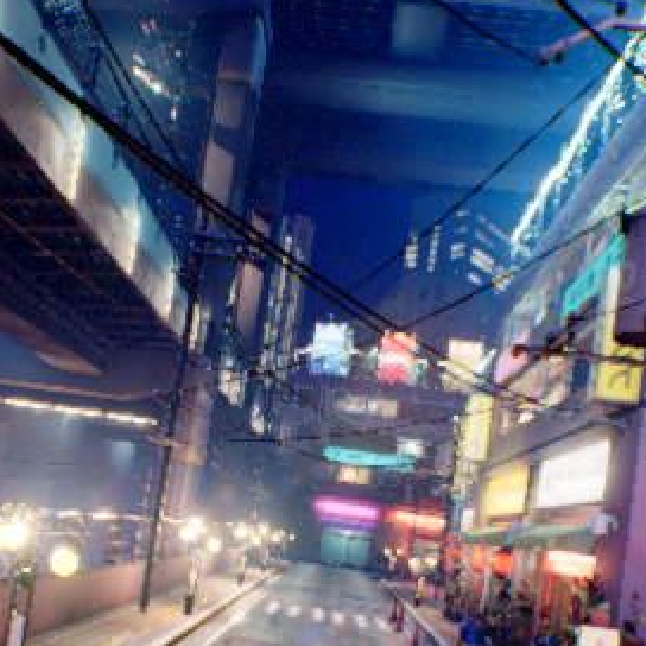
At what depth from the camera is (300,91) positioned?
41.7 meters

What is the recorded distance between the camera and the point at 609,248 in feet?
58.8

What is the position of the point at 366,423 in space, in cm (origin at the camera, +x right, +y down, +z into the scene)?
(357, 910, 6436)

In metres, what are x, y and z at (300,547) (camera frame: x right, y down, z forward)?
(-1.99, 19.22, 61.52)

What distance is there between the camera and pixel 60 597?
13202 mm

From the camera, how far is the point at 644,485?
13.7m

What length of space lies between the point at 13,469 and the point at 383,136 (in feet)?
93.6

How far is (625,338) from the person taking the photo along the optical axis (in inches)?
404

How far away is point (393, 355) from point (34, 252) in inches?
1898

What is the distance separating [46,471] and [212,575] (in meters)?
16.1

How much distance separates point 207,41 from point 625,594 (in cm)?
3209

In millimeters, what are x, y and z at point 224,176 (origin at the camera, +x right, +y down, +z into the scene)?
(-4469, -5921, 35359)

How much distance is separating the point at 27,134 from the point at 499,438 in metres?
17.7

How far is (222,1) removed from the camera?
36.8m

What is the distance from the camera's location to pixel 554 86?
4038cm

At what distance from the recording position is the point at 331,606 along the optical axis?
2705cm

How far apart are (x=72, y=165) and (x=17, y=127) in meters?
2.87

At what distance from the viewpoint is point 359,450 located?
2506 inches
